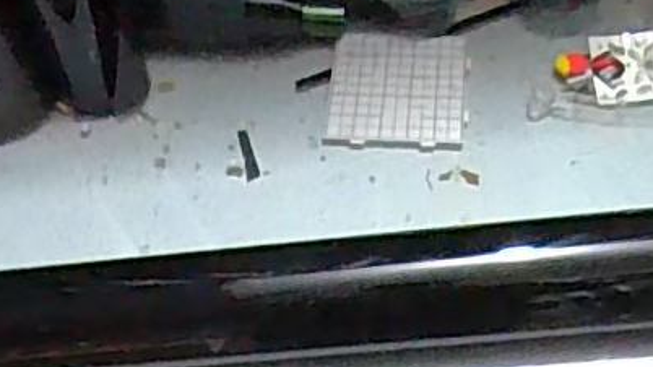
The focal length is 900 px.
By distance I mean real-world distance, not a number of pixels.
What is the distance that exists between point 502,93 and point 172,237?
37.9 centimetres

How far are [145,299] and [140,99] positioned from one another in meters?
0.23

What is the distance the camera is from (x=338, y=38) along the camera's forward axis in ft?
3.35

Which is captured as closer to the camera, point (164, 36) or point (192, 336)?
point (192, 336)

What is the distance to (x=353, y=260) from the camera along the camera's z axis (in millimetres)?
904

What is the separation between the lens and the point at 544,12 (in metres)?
1.01

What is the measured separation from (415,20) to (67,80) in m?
0.38

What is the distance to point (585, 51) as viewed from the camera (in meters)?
0.96

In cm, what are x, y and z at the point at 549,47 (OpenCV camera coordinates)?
(24.9, -15.2, 99.8)

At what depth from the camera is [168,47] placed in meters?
1.01

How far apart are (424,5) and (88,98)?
379mm

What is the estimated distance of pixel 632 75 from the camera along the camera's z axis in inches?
37.21

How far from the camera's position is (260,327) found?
88.9 cm

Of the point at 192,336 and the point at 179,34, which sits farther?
the point at 179,34

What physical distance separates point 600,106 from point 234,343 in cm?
45.1

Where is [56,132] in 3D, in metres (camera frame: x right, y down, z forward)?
(-0.293, -0.055, 1.000)

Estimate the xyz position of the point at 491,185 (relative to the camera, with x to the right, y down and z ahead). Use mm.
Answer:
(169, 2, 916)

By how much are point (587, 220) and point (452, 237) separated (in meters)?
0.14

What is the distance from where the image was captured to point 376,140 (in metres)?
0.95

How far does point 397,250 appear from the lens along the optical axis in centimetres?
90.6
